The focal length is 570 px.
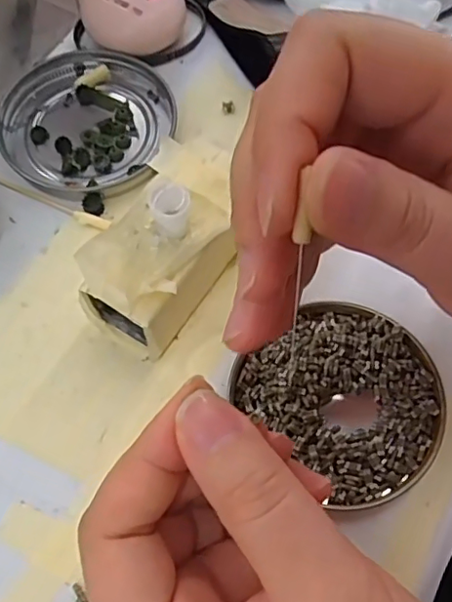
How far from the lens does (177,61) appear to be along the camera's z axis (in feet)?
0.978

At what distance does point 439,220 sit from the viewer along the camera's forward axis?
0.421ft

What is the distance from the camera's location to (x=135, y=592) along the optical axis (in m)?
0.127

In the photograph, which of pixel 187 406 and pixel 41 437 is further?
pixel 41 437

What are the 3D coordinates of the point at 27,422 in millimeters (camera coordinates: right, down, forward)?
(-75, 48, 218)

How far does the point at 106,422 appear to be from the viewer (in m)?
0.217

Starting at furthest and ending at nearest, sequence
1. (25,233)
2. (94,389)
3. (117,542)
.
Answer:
1. (25,233)
2. (94,389)
3. (117,542)

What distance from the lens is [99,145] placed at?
0.270 m

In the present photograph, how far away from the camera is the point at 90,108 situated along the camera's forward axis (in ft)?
0.934

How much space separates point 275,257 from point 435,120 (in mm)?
48

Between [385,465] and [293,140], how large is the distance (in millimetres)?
129

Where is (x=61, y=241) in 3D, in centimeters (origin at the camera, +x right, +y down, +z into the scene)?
(-7.0, -2.4, 25.2)

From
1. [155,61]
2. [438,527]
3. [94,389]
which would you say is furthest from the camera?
[155,61]

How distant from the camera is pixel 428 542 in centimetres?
19.2

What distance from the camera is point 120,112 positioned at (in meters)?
0.281

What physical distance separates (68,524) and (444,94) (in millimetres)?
178

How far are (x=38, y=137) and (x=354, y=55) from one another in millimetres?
191

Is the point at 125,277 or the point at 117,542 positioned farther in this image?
the point at 125,277

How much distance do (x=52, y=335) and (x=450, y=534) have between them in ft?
0.560

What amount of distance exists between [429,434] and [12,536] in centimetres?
15.5

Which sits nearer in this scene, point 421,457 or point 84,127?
point 421,457

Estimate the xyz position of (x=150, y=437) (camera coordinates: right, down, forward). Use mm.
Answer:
(-18, 35, 139)

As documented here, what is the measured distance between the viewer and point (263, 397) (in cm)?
21.0
